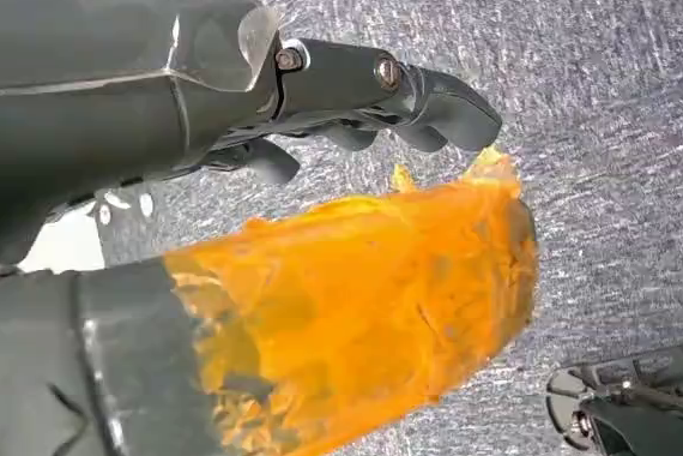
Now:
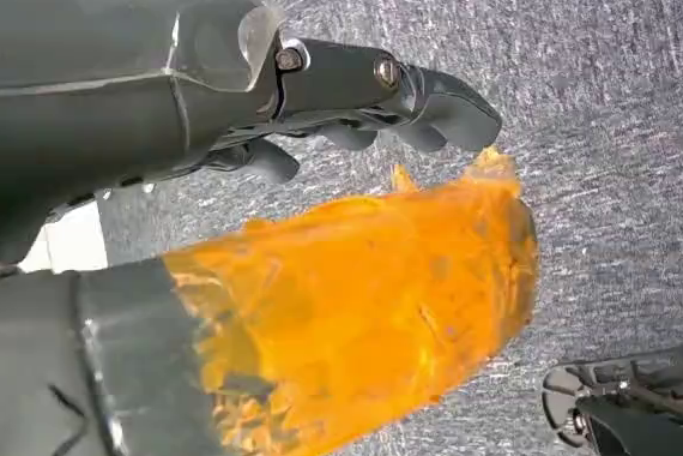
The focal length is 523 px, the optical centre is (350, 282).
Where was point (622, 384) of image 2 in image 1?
[625, 384]
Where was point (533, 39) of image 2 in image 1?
[519, 47]
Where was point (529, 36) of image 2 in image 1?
[515, 45]
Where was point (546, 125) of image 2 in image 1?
[537, 131]
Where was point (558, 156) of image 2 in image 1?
[550, 160]
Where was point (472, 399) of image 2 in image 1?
[477, 406]
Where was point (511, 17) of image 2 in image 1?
[496, 27]
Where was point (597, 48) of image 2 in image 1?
[582, 54]
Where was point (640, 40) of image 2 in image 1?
[624, 43]
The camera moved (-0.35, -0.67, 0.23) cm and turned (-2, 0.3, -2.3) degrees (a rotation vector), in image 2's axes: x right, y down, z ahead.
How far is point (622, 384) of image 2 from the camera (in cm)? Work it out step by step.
Match in image 1: (625, 384)
Lens distortion: small
Without the rotation = (625, 384) rotated by (2, -0.3, 2.3) degrees = (616, 376)
Disparity in y = 376 - 384 = -8 px, too small to triangulate
Estimated depth ≈ 43.9 cm
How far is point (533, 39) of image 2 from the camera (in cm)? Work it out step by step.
Match in image 1: (519, 47)
Lens distortion: small
Without the rotation = (519, 47) rotated by (2, -0.3, 2.3) degrees = (529, 32)
Disparity in y = 32 - 39 = -7 px, too small to triangulate
Estimated depth ≈ 50.2 cm
